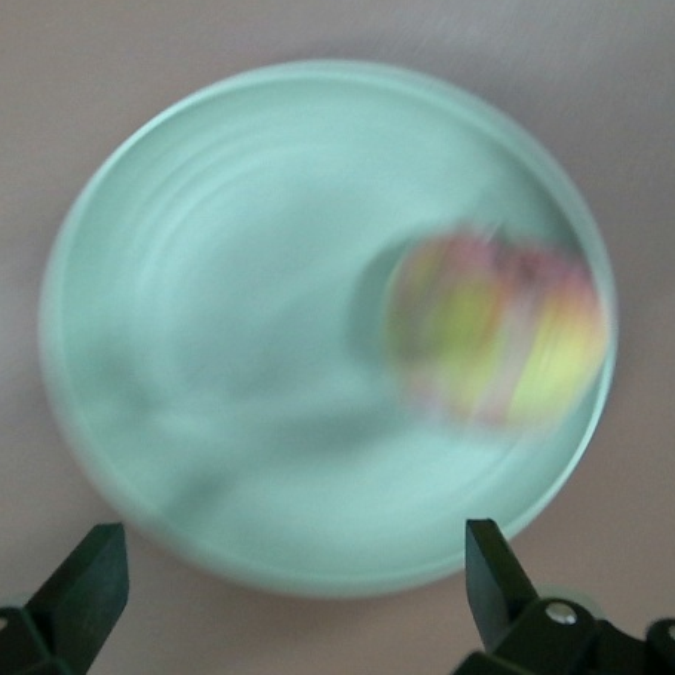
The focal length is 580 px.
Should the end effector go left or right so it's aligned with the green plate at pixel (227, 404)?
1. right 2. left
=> 2
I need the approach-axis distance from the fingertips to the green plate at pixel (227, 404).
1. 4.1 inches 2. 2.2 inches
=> 1
